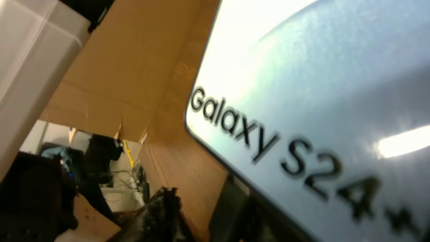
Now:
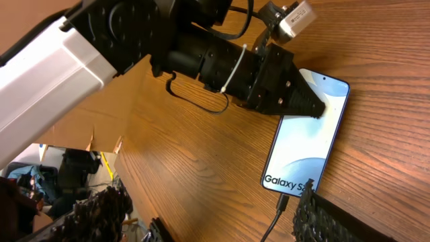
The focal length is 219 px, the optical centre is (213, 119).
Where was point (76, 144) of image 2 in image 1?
[104, 131]
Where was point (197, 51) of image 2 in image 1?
hidden
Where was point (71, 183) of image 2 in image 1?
[95, 167]
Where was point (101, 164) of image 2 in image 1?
[123, 152]
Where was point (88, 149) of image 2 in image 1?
[116, 137]
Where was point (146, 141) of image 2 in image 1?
[172, 135]
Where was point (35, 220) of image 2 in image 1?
[75, 200]
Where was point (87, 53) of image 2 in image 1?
moved
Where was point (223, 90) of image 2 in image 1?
moved
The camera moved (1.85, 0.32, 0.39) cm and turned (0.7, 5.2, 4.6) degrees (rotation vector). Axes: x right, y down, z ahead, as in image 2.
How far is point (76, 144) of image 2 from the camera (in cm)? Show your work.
Same point in image 1: (104, 131)
Lens distortion: small
With the camera's turn undone = (104, 131) rotated by (-0.7, -5.2, -4.6) degrees = (79, 144)
Shift in x = 79 - 76 = 3 px, too small to triangulate
Estimated depth ≈ 78.6 cm
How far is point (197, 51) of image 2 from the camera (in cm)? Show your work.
Same point in image 1: hidden, so can't triangulate
Estimated depth ≈ 23.0 cm
